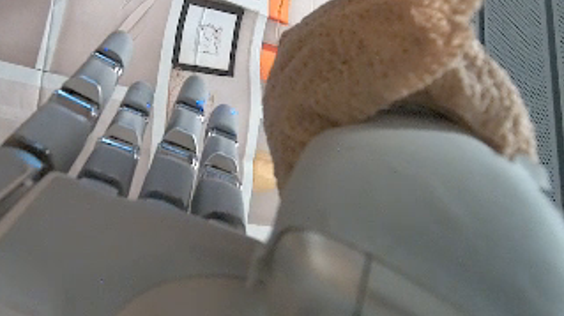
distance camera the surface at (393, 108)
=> 8.0 cm
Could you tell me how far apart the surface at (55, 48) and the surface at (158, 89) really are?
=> 13.9 cm
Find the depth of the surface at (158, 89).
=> 50.3 cm
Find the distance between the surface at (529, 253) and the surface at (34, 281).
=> 6.8 cm
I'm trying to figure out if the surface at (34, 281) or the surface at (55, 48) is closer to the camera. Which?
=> The surface at (34, 281)
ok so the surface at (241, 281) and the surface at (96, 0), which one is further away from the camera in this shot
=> The surface at (96, 0)
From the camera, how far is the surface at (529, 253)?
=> 6.2 cm
